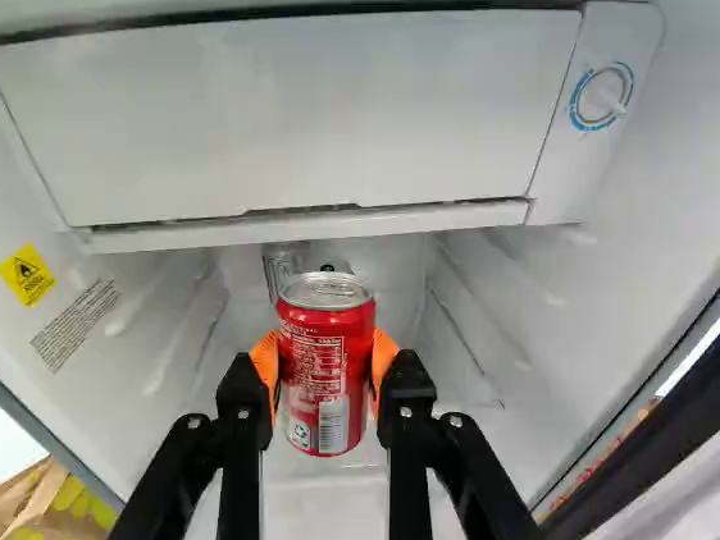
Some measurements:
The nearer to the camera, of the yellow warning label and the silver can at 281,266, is the yellow warning label.
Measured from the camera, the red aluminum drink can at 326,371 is 16.9cm away.
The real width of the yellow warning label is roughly 2.6cm.
